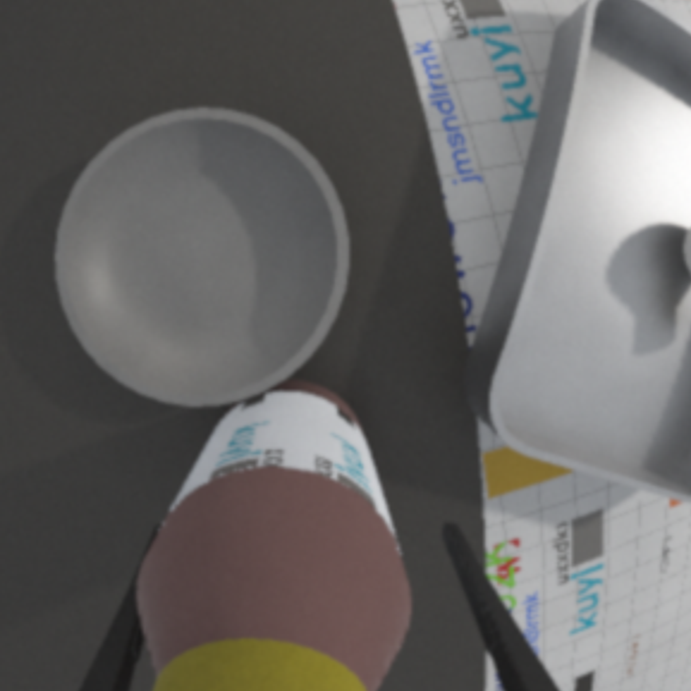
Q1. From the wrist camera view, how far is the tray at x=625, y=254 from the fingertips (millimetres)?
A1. Something like 132 mm.

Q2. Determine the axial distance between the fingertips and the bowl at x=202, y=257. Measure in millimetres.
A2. Roughly 54 mm ahead of the tips.

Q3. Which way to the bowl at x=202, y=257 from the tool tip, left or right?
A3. Easy: left.

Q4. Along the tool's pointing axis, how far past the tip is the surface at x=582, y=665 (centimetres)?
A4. Roughly 2.4 cm ahead of the tips.

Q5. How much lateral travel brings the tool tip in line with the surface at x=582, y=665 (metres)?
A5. Close to 0.129 m right.

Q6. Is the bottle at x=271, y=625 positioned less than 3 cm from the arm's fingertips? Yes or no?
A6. No.

